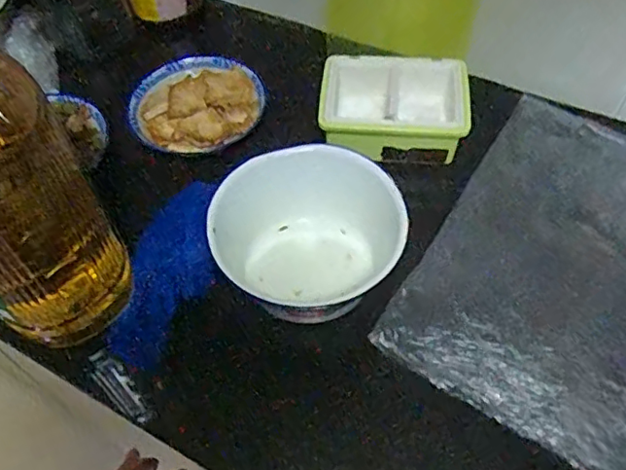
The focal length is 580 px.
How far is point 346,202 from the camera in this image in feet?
2.108

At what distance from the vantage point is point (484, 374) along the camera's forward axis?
55.9cm

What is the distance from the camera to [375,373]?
569 mm

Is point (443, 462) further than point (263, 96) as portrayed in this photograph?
No

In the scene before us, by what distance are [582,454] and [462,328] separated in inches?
5.72

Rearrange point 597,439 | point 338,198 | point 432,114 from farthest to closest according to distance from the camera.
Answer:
1. point 432,114
2. point 338,198
3. point 597,439

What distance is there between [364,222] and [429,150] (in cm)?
12.2

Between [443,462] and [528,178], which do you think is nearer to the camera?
[443,462]

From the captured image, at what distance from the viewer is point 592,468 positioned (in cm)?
50.9

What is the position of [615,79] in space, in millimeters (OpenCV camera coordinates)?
(356, -184, 713)

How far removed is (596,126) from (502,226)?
209 mm

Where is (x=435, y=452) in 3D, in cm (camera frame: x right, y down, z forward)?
(11.3, 20.1, 54.8)

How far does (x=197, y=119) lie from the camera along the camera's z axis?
72.4 centimetres

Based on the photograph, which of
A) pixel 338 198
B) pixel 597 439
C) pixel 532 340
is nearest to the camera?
pixel 597 439

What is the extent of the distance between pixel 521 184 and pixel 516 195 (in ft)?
0.055

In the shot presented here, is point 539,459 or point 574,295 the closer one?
point 539,459

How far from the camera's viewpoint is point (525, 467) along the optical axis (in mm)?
525

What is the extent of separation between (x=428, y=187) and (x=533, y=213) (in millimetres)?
120

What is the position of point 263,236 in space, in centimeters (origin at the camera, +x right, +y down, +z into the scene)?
(-5.5, 0.2, 64.2)

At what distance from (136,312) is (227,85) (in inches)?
12.84

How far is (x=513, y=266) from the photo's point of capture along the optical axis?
62.4cm

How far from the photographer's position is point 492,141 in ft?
2.332

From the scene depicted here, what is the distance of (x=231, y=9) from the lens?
3.136 feet
